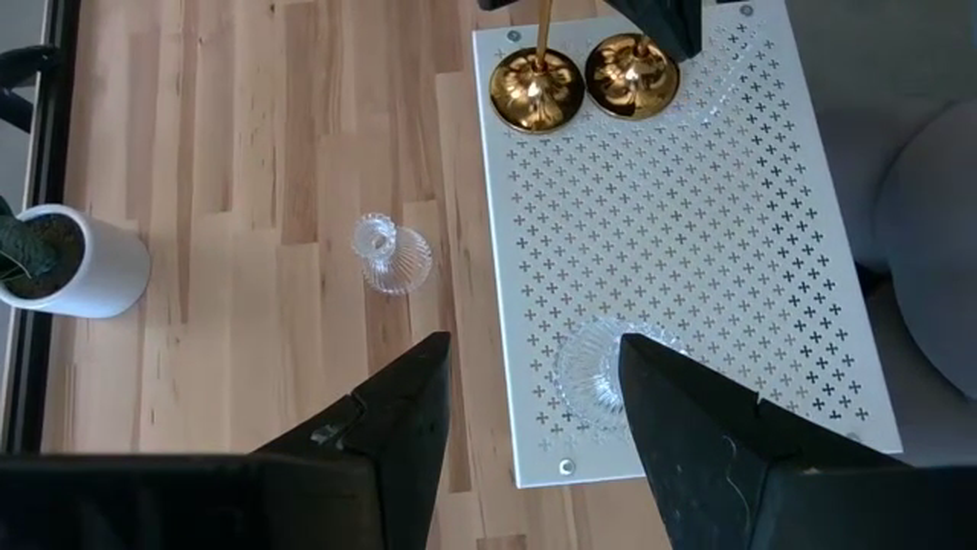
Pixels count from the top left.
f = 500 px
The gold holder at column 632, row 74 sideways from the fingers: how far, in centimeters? 8.5 cm right.
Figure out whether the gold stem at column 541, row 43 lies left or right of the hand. Right.
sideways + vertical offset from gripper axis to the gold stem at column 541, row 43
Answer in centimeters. 2.0 cm right, 8.9 cm up.
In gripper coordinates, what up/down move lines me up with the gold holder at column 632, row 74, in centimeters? 7.2 cm up.
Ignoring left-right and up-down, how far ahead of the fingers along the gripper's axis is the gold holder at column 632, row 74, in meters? 0.268 m.
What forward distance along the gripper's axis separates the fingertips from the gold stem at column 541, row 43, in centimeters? 25.0 cm.
